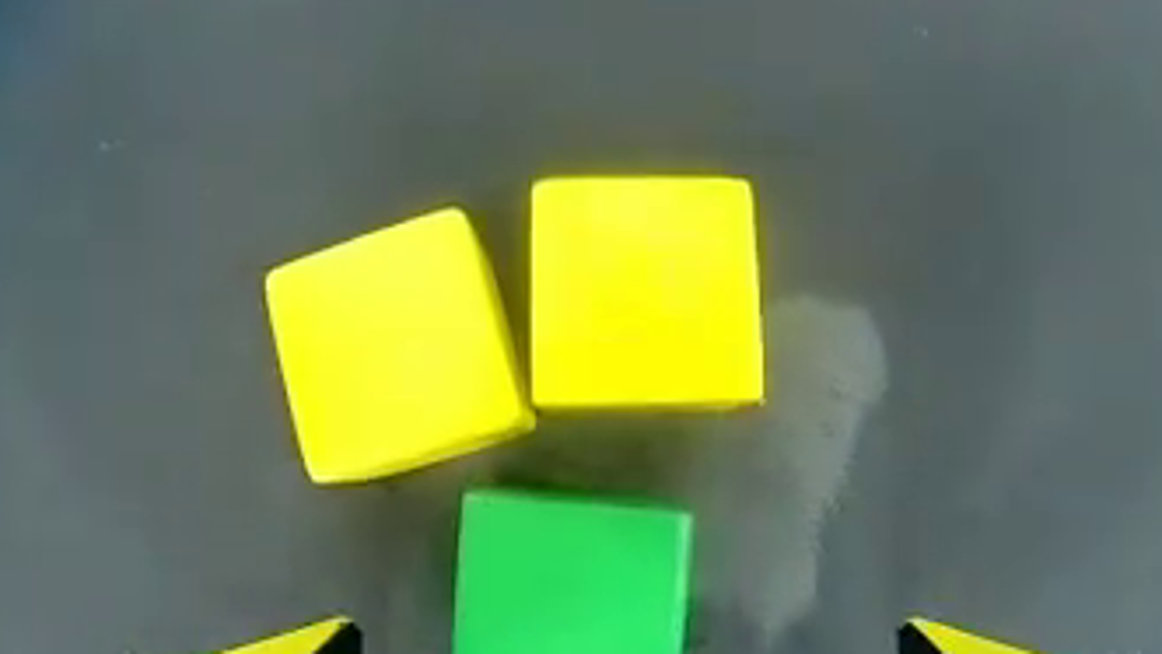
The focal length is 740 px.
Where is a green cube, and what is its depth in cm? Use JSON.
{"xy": [572, 610], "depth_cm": 8.4}
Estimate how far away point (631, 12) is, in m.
0.123
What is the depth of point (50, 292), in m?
0.111
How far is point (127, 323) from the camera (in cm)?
11.2
